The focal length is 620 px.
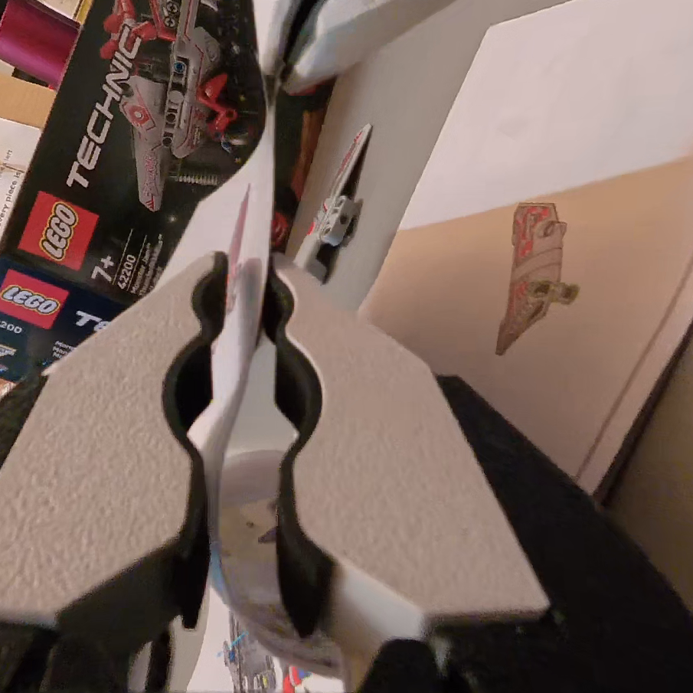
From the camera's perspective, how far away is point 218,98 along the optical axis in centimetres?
32.0

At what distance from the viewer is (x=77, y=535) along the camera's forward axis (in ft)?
0.22

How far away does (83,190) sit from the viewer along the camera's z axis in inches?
10.96

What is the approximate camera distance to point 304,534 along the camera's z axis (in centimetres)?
7.3

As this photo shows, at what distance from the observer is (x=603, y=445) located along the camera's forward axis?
0.526ft

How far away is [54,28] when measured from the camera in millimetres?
492

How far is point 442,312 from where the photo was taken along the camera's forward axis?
0.22m
